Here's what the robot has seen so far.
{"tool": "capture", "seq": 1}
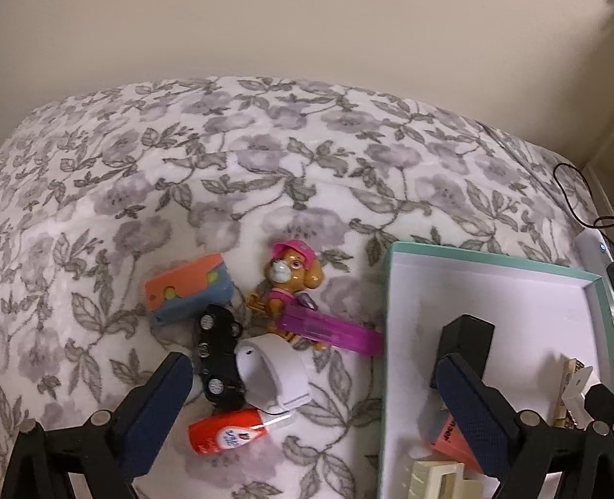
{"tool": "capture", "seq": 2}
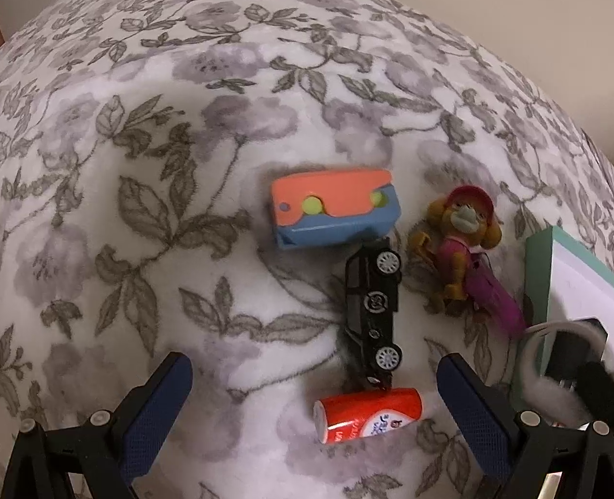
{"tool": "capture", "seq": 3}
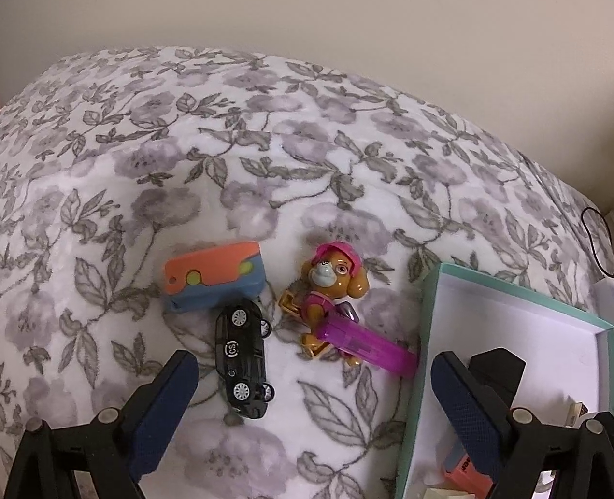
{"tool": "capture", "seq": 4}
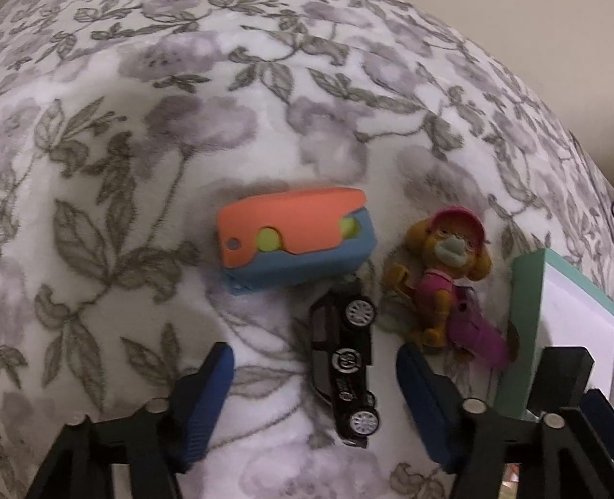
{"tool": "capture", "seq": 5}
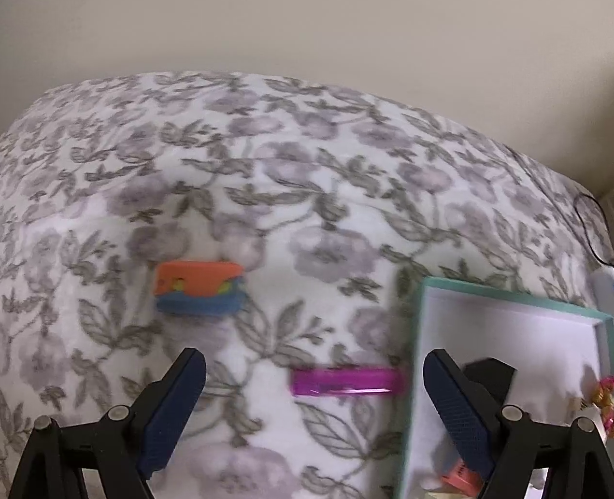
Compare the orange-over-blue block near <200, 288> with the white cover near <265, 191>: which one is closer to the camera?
the orange-over-blue block
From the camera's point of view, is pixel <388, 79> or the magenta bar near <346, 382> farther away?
pixel <388, 79>
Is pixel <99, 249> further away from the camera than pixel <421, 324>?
yep
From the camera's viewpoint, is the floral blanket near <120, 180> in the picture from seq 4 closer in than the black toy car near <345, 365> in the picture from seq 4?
nope
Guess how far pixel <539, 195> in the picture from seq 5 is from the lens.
32.9 centimeters
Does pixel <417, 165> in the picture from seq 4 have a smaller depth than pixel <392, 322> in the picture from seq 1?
yep
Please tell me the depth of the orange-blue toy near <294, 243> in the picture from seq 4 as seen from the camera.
12.3 centimeters
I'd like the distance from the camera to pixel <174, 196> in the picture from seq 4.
13.5 centimeters
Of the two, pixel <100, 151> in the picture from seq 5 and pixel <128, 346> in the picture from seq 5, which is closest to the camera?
pixel <128, 346> in the picture from seq 5
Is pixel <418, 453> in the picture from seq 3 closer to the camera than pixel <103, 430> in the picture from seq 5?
nope
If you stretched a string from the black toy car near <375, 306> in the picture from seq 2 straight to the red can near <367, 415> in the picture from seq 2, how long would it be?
5.1 centimeters
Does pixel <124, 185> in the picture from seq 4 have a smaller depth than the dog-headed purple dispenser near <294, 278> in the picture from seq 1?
yep
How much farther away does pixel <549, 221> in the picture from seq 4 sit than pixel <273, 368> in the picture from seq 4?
7.1 centimeters
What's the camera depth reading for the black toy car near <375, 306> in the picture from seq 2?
12.8 centimeters
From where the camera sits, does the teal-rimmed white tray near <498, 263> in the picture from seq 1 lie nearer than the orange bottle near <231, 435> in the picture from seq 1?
nope
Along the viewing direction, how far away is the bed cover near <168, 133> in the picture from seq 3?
28.4 centimeters
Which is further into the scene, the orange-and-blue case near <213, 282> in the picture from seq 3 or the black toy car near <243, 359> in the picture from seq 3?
the orange-and-blue case
